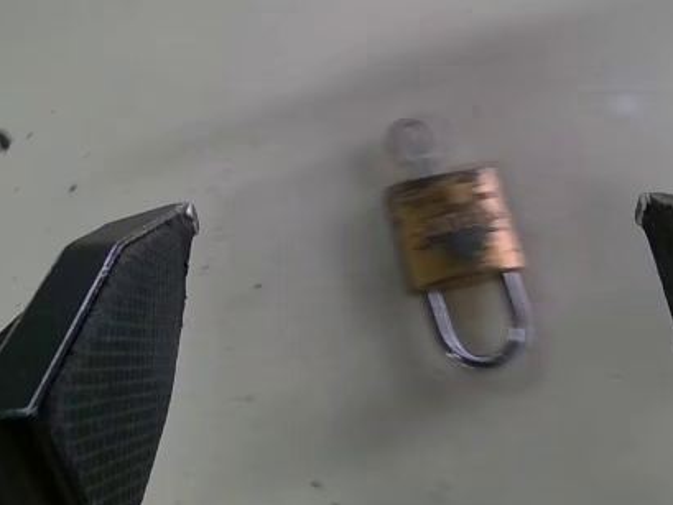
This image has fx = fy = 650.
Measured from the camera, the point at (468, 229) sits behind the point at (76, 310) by 45mm.
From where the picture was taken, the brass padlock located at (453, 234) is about 114mm away.
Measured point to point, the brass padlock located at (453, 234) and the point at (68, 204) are 71mm apart.
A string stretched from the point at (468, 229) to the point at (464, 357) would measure 22mm.
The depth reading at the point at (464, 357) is 111mm.
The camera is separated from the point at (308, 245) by 119mm.
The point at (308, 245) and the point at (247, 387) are 27mm apart.
